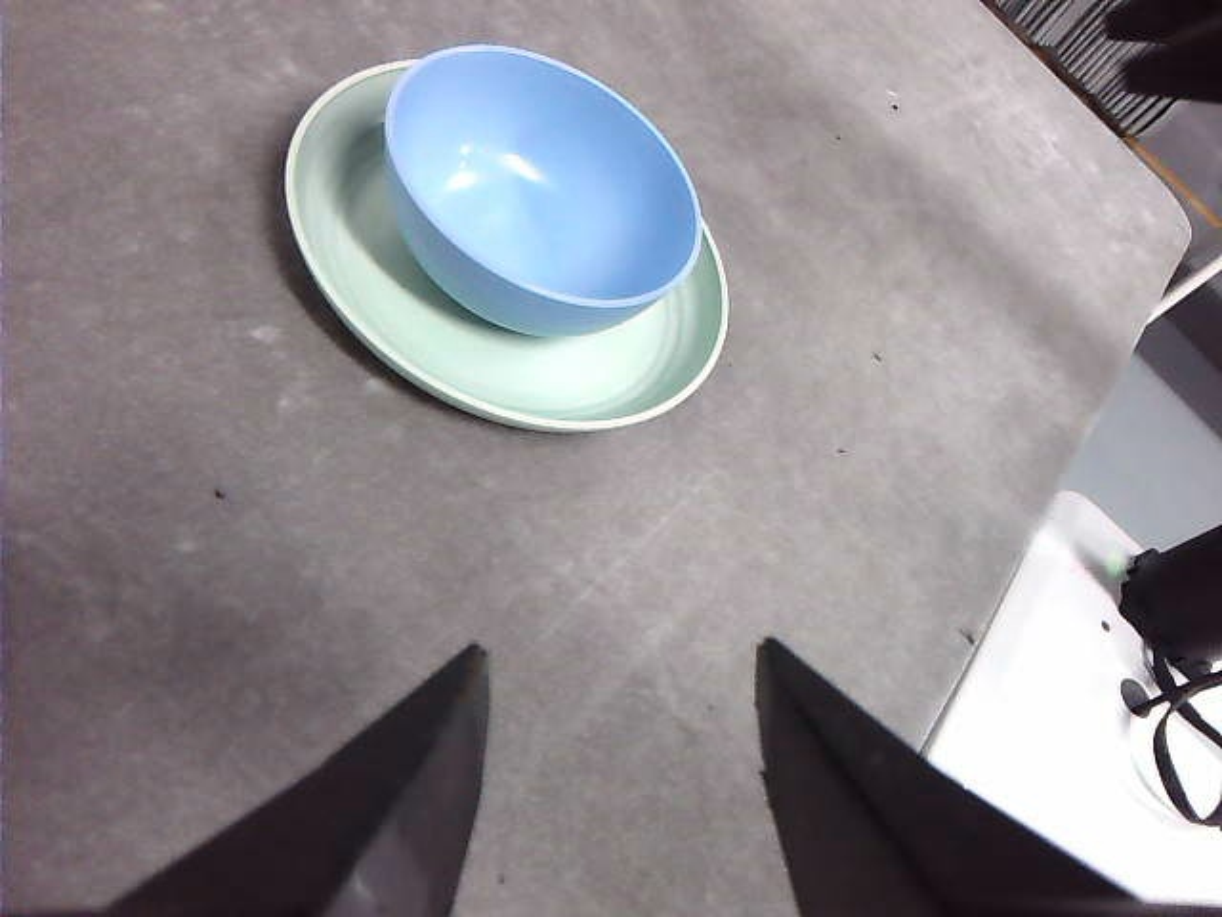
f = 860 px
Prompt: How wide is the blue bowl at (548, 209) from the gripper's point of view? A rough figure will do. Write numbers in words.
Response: thirteen centimetres

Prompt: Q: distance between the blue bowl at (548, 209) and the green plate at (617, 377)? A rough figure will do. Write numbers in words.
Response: nine centimetres

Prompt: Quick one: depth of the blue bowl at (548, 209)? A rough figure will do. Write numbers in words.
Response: forty-two centimetres

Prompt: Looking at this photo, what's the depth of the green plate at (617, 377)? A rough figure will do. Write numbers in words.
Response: thirty-nine centimetres

